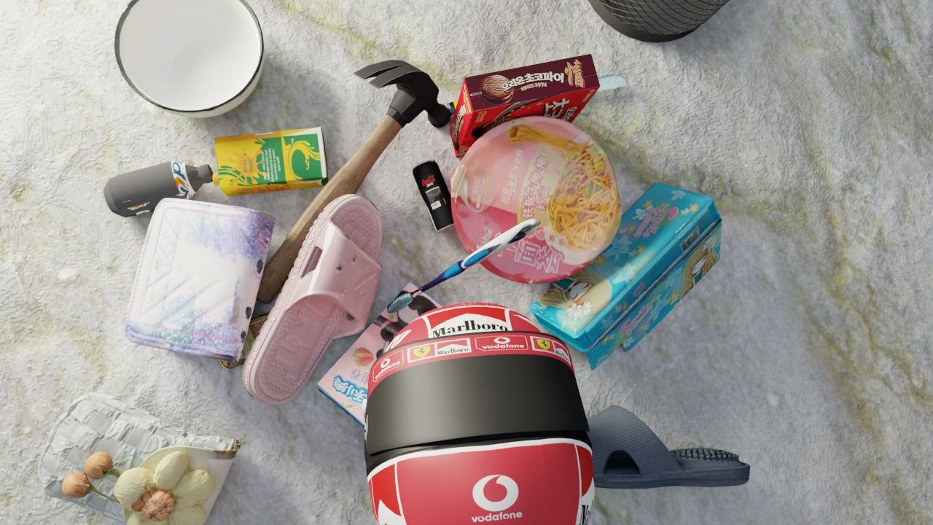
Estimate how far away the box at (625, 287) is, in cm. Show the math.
Edge pixels: (566, 341), (712, 197)
True size ≈ 23.9 cm
Apparent size = √((712 − 566)² + (341 − 197)²) = 205 px
Focal length ≈ 670 px
Depth = focal length × true size ÷ apparent size = 670 × 23.9 ÷ 205 = 78.1 cm
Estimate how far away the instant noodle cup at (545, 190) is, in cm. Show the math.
Edge pixels: (450, 200), (619, 200)
True size ≈ 18.9 cm
Apparent size = 619 − 450 = 169 px
Depth = focal length × true size ÷ apparent size = 670 × 18.9 ÷ 169 = 74.9 cm
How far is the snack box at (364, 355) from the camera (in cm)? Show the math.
Edge pixels: (424, 294), (345, 413)
True size ≈ 15.4 cm
Apparent size = √((424 − 345)² + (413 − 294)²) = 143 px
Depth = focal length × true size ÷ apparent size = 670 × 15.4 ÷ 143 = 72.2 cm
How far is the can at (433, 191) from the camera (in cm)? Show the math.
Edge pixels: (422, 163), (448, 226)
True size ≈ 8.0 cm
Apparent size = √((448 − 422)² + (226 − 163)²) = 68 px
Depth = focal length × true size ÷ apparent size = 670 × 8.0 ÷ 68 = 78.8 cm
